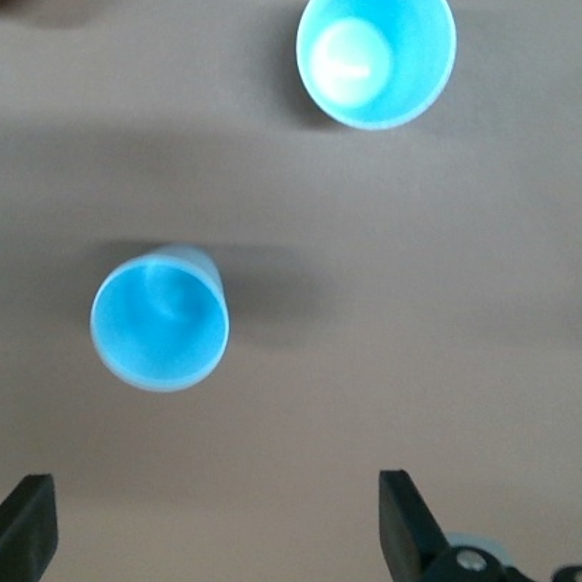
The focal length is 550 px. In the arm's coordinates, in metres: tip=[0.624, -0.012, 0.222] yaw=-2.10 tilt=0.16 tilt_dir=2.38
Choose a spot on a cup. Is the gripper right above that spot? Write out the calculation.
Cup: at (158, 312)
Where the gripper would land: (248, 276)
Gap right in the image ≈ -0.064 m
Gap up in the image ≈ -0.025 m
Image right, in the arm's axes = (cos(yaw), sin(yaw)) = (cos(-2.10), sin(-2.10)) = (-0.505, -0.863)
Image up, in the arm's axes = (-sin(yaw), cos(yaw)) = (0.863, -0.505)
Move = gap right * image right + gap up * image up = -0.064 * (-0.505, -0.863) + (-0.025) * (0.863, -0.505) = (0.011, 0.068) m
Goal = tip + move = (0.624, -0.012) + (0.011, 0.068) = (0.635, 0.056) m
Distance to move = sqrt(0.011^2 + 0.068^2) = 0.069 m
Lined up (within 0.02 m)? 0.069 >= 0.02, so no
